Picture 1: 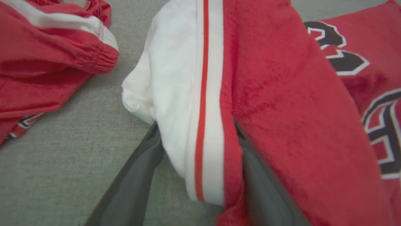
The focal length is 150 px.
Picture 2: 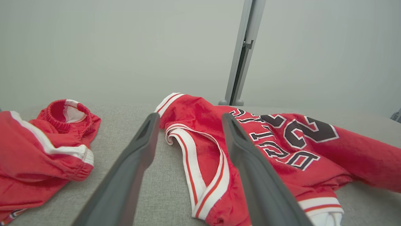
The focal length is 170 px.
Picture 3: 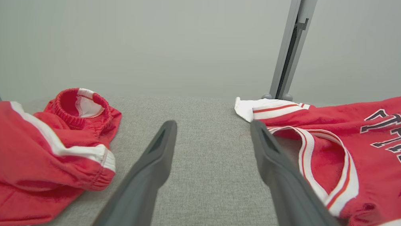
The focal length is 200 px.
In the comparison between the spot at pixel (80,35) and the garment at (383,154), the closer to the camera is the garment at (383,154).
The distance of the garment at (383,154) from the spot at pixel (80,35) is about 75.4 centimeters.
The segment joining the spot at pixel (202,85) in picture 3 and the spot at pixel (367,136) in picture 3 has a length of 50.6 centimeters.
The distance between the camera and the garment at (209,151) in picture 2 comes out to 24.6 centimeters.
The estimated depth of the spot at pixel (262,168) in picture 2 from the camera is 6.9 centimeters.
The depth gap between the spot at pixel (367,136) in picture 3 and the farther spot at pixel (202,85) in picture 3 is 43.3 centimeters.
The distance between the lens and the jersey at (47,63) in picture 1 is 9.2 centimeters.
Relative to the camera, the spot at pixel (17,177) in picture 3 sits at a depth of 15.2 centimeters.
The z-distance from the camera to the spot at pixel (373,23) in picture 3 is 56.6 centimeters.
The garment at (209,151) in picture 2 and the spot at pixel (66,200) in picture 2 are 18.0 centimeters apart.
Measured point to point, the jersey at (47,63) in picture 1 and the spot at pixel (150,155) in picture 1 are 9.0 centimeters apart.
